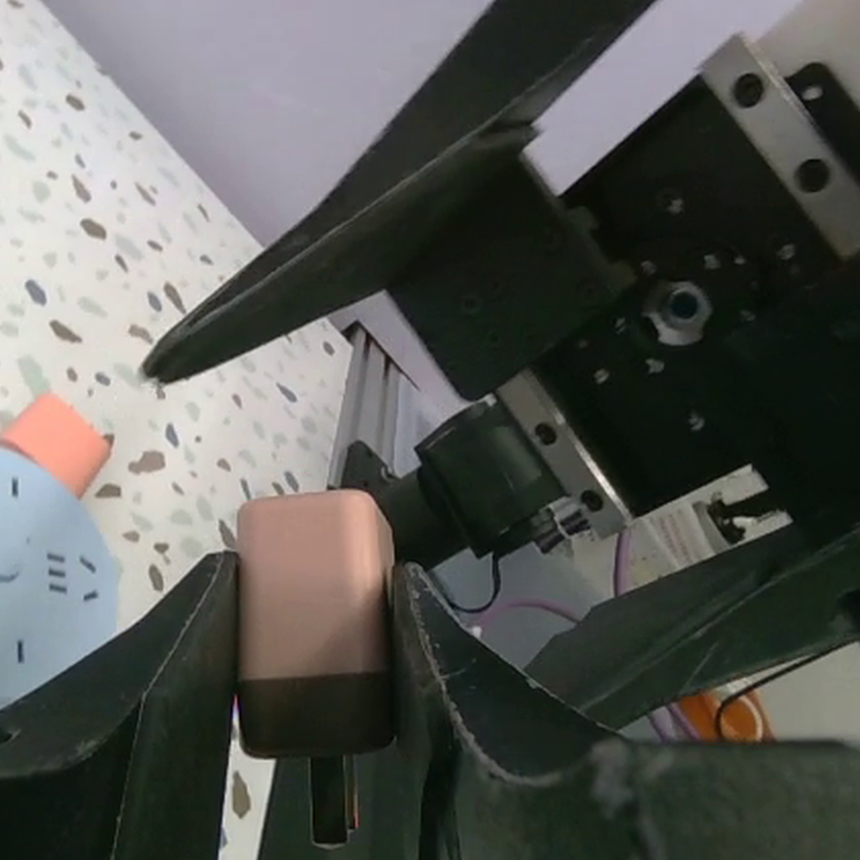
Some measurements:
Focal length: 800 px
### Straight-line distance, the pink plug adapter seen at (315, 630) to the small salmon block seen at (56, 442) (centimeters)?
23.2 cm

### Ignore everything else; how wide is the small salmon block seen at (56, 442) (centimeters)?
4.0 cm

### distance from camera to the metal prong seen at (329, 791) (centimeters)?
13.8 cm

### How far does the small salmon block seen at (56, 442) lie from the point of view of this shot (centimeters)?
33.1 cm

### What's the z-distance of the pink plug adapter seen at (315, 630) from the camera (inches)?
5.3 in

